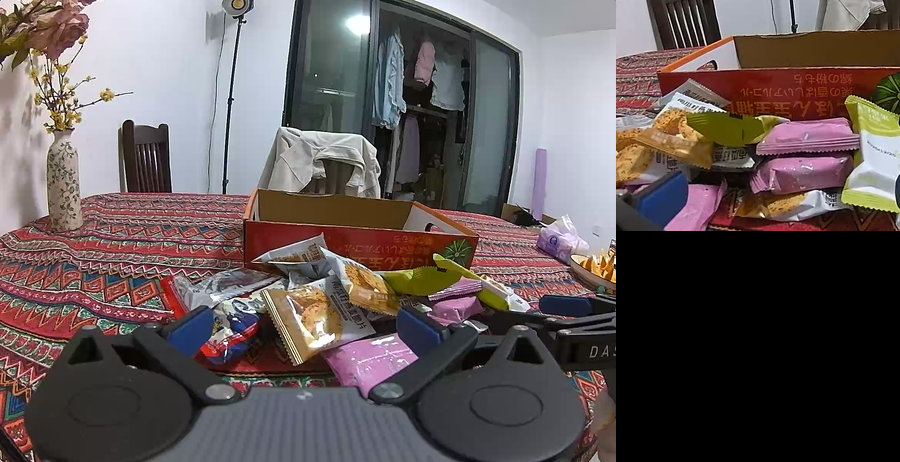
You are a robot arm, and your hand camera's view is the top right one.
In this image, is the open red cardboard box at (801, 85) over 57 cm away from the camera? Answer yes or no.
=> No
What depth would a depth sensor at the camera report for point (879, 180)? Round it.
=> Around 17 cm
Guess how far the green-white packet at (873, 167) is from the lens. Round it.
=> Around 18 cm
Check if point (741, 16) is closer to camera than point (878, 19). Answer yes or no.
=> No
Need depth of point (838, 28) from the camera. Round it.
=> Around 123 cm
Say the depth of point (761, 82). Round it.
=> Around 34 cm
